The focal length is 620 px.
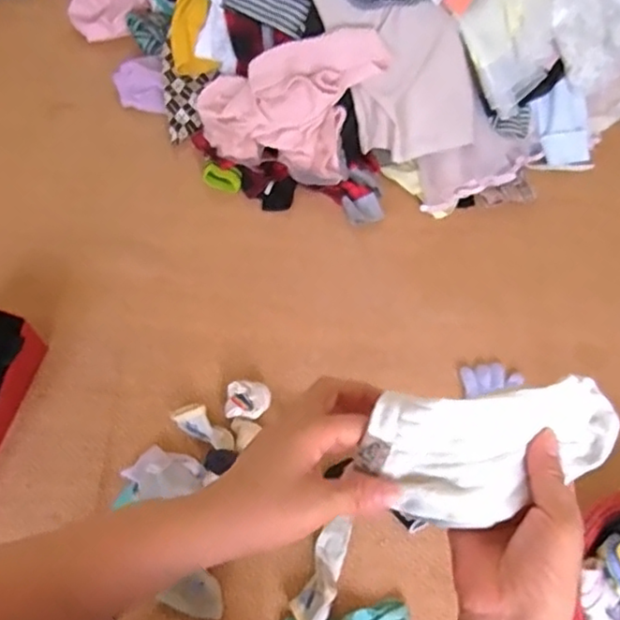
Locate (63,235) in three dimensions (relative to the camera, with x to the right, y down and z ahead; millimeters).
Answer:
(-424, -128, 1051)

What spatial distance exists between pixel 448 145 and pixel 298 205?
0.914 feet

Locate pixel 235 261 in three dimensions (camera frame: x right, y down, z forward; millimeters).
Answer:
(-129, -84, 1064)

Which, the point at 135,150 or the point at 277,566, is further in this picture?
the point at 135,150

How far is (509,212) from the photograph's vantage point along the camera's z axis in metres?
1.077

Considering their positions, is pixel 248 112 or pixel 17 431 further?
pixel 248 112

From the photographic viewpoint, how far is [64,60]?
117.8cm

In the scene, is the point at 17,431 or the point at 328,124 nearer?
the point at 17,431

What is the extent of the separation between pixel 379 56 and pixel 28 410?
30.33 inches

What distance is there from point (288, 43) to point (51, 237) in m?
0.525

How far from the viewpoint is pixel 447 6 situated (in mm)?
989

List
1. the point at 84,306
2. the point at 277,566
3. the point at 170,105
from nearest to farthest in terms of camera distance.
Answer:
the point at 277,566, the point at 84,306, the point at 170,105

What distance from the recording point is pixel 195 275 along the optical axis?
1047 mm

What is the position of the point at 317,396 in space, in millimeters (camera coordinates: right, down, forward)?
(5, 59, 421)

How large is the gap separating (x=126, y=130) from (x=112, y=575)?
957 millimetres

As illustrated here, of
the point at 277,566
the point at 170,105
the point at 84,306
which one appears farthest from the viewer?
the point at 170,105

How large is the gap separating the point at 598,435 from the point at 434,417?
0.108m

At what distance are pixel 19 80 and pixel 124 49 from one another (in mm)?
206

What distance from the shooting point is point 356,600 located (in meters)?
0.811

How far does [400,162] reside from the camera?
1.079 m

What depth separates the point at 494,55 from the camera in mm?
1048

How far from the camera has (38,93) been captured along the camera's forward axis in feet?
3.761

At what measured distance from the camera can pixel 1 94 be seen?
3.736ft
